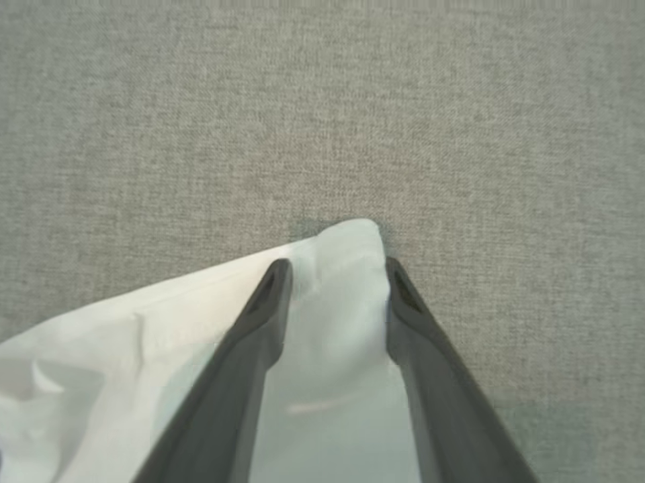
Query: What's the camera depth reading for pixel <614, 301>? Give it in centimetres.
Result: 11.3 centimetres
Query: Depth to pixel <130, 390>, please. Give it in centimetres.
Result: 10.3 centimetres
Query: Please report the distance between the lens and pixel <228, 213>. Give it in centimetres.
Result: 10.8 centimetres
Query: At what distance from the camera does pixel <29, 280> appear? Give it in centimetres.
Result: 10.4 centimetres
